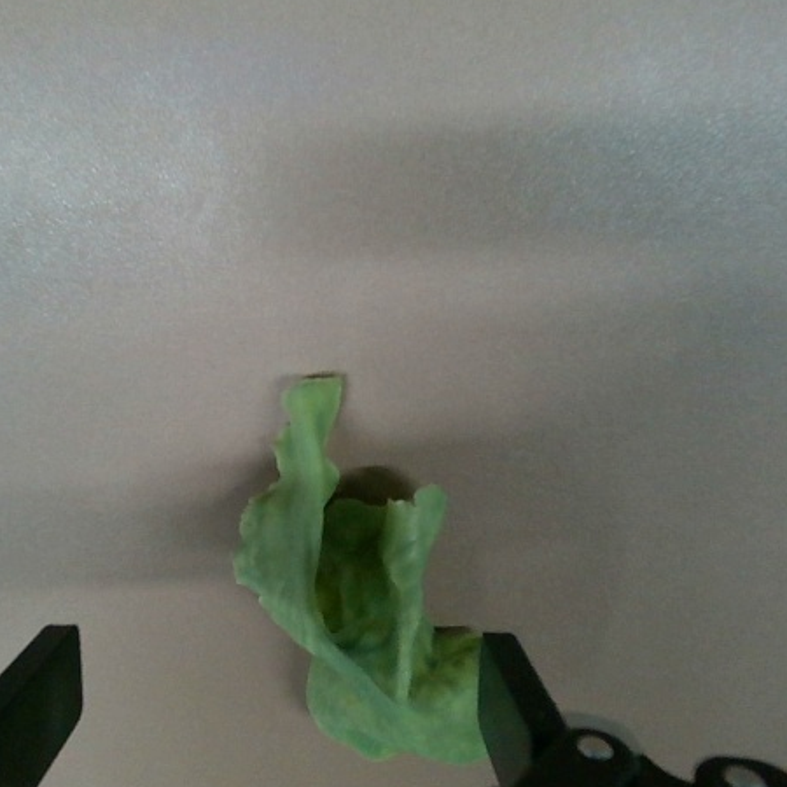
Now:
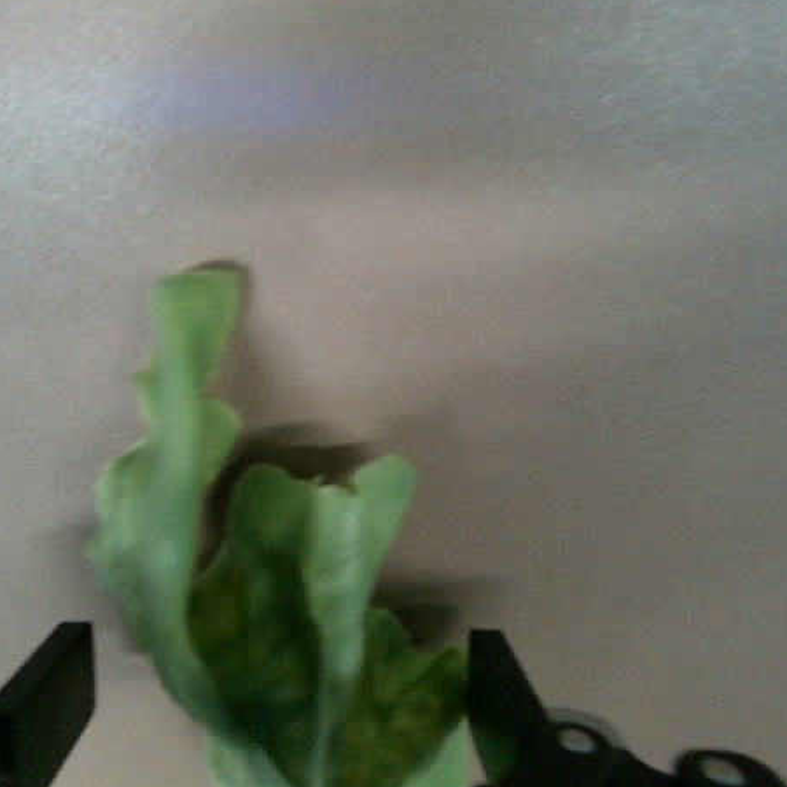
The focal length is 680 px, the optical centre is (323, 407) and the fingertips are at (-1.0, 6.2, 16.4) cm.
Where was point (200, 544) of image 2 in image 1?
[320, 548]
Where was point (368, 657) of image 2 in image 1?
[423, 620]
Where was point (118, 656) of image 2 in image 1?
[219, 613]
